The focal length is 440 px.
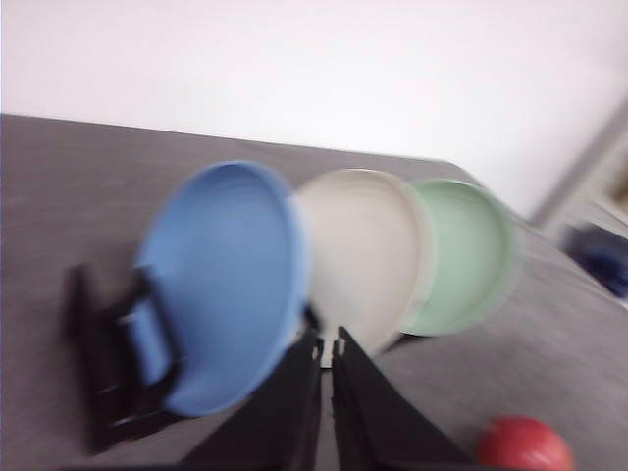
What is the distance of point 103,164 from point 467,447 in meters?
0.563

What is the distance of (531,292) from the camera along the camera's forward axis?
0.779m

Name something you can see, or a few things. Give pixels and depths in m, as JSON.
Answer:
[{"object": "white plate", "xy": [363, 250], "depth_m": 0.466}, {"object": "pomegranate", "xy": [523, 444], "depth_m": 0.414}]

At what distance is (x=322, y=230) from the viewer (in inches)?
19.46

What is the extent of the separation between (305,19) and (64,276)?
0.547 m

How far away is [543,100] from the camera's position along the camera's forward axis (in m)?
1.243

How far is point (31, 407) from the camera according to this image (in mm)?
334

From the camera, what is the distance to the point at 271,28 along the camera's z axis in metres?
0.721

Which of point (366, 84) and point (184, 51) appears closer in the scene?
point (184, 51)

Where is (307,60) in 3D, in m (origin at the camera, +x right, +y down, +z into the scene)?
(-0.034, -0.309, 0.792)

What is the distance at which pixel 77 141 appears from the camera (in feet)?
2.035

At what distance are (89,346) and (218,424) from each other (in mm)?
127

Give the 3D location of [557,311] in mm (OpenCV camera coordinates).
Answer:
(392, 131, 761)

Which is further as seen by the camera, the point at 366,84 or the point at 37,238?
the point at 366,84

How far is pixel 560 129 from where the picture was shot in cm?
138.0

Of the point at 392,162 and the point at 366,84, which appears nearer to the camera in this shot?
the point at 366,84

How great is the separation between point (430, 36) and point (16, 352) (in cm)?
86.5

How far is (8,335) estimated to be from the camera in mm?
371
